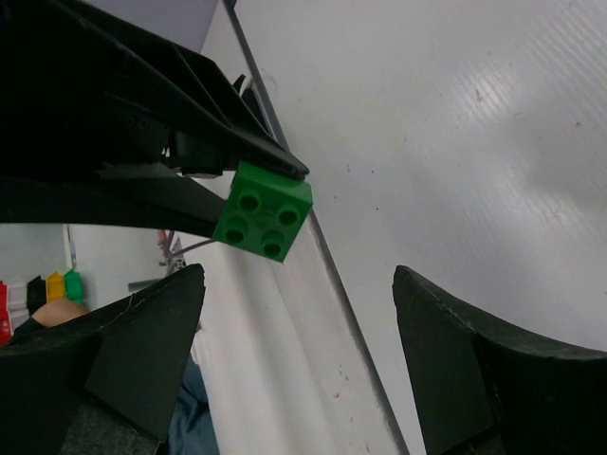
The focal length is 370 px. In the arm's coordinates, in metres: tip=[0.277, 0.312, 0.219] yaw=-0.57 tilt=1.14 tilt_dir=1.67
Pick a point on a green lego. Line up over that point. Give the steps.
Green lego: at (266, 209)
Where the gripper would land: (530, 237)
Error right in the picture ≈ -0.006 m
Error up in the picture ≈ 0.026 m
Picture right, in the arm's axes = (cos(yaw), sin(yaw)) = (cos(-0.57), sin(-0.57)) = (0.842, -0.540)
Picture up, in the arm's axes = (-sin(yaw), cos(yaw)) = (0.540, 0.842)
Move = error right * picture right + error up * picture up = -0.006 * (0.842, -0.540) + 0.026 * (0.540, 0.842) = (0.009, 0.025) m
Goal = tip + move = (0.277, 0.312) + (0.009, 0.025) = (0.286, 0.337) m
Distance to move = sqrt(0.009^2 + 0.025^2) = 0.027 m
Lined up already (within 0.02 m)? 0.027 >= 0.02, so no
